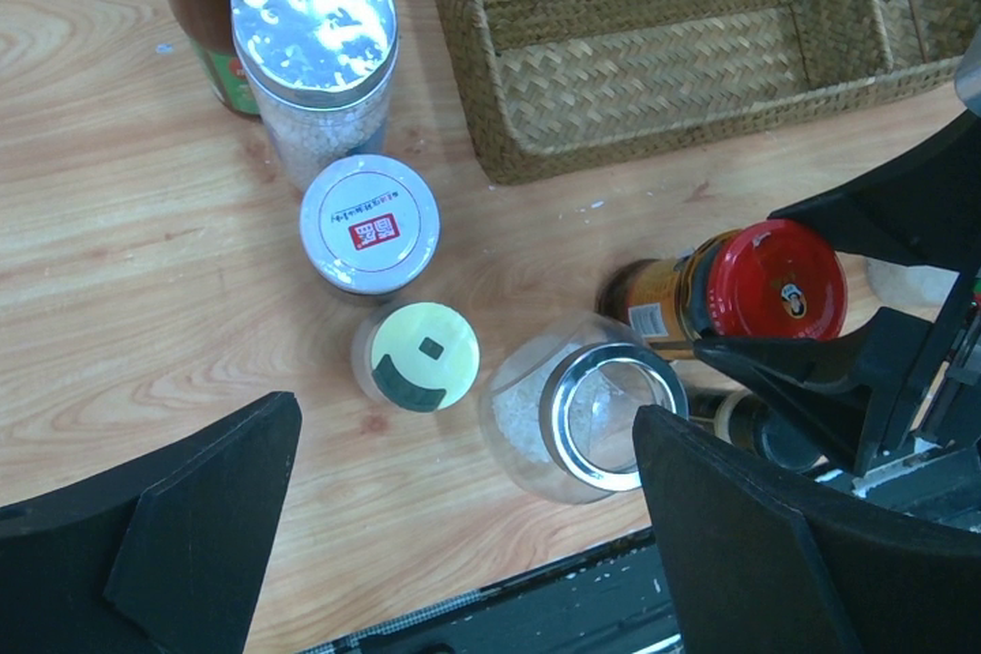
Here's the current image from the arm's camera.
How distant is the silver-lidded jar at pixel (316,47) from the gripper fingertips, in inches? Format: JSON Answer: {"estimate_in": 5.4}
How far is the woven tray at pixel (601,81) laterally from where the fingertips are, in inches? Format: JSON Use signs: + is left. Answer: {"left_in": -3.3}
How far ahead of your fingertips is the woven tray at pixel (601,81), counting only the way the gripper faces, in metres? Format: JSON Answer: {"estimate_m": 0.291}
